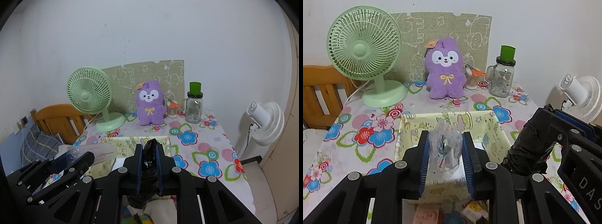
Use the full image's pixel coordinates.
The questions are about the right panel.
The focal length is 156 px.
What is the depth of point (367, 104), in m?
0.501
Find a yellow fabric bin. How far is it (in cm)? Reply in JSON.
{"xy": [491, 128], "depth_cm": 31.8}
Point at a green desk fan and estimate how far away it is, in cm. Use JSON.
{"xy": [366, 52], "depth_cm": 35.6}
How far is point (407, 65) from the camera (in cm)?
62.8
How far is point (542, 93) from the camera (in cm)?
76.8
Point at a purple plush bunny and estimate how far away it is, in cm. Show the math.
Location: (445, 70)
Opposite edges: (427, 70), (464, 67)
Span in pixels = sqrt((464 - 427)^2 + (70 - 67)^2) = 37 px
Real span ≈ 13.2 cm
Distance from the camera = focal length * real span / span in pixels = 156 * 13.2 / 37 = 55.7 cm
